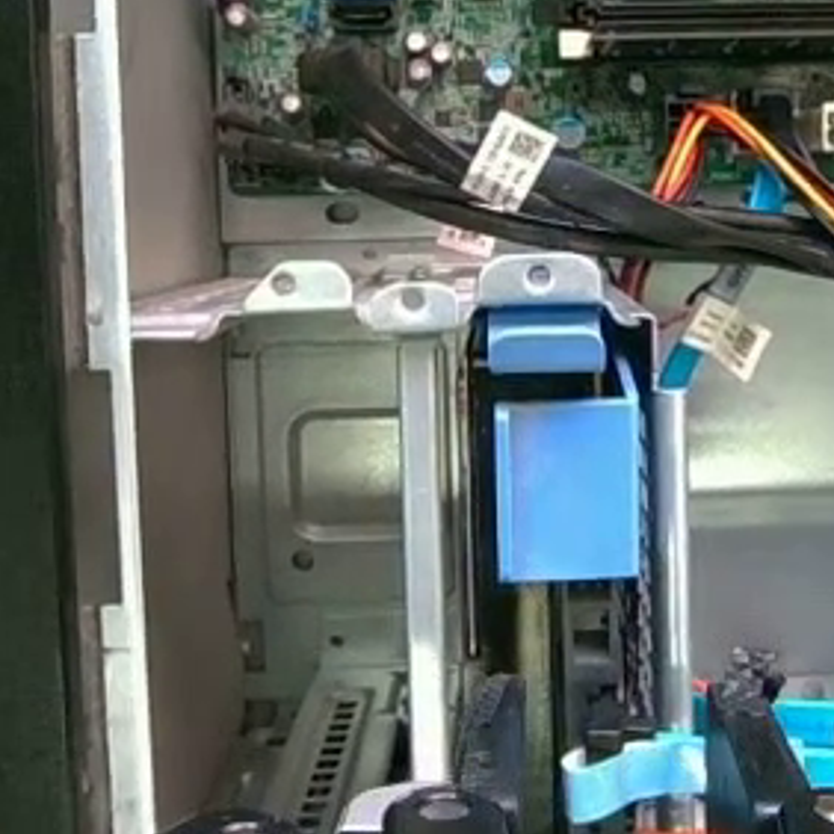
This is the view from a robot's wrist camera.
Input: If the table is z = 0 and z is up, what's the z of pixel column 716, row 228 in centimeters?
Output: Measured up from the table, pixel column 716, row 228 is at 7.5 centimetres.
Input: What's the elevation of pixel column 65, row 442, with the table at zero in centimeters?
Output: Measured up from the table, pixel column 65, row 442 is at 17.1 centimetres.
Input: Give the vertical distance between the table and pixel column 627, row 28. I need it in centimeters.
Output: Pixel column 627, row 28 is 3.1 centimetres above the table.
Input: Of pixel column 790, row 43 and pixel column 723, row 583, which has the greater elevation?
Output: Of pixel column 790, row 43 and pixel column 723, row 583, pixel column 790, row 43 is higher.
